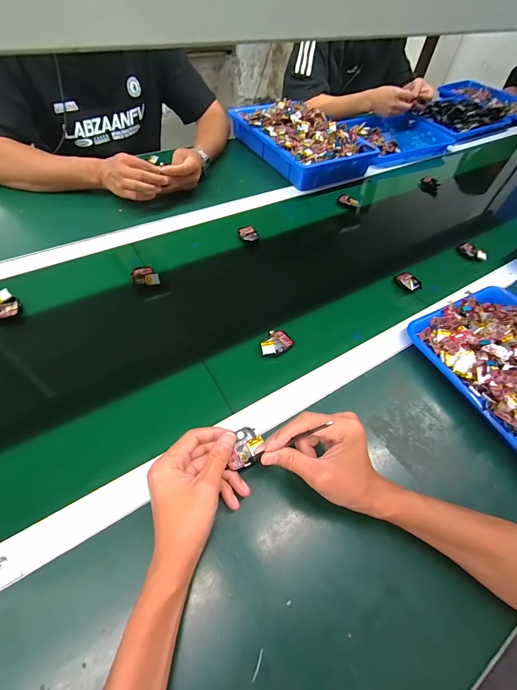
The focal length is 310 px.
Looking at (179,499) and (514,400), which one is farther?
(514,400)

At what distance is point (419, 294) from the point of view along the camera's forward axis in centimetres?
57.7

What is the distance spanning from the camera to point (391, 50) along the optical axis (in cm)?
107.9

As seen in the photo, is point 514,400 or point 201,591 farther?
point 514,400

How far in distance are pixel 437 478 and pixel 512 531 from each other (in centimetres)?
8.8

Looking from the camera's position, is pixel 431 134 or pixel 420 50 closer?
pixel 431 134

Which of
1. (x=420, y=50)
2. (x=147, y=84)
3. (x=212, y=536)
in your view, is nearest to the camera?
(x=212, y=536)

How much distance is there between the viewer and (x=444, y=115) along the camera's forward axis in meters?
1.054

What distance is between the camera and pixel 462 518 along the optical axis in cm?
30.8

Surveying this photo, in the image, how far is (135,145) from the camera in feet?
2.755

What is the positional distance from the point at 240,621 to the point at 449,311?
1.644ft

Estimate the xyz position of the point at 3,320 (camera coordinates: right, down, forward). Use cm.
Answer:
(-38.1, -3.6, 46.6)

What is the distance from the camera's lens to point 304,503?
1.194 feet

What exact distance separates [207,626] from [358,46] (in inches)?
59.91

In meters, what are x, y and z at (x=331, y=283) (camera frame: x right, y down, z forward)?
(0.317, -0.268, 1.350)

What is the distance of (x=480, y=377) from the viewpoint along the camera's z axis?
44.3 cm

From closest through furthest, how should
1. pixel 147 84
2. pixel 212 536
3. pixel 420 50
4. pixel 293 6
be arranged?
pixel 212 536, pixel 293 6, pixel 147 84, pixel 420 50

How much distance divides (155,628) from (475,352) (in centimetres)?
51.0

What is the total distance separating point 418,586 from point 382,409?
0.197 m

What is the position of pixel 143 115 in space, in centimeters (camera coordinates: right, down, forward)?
(-29.6, -59.1, 80.3)

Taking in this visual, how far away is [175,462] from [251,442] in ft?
0.274

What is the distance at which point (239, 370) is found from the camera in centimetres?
46.6

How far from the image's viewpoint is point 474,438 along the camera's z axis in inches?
16.86
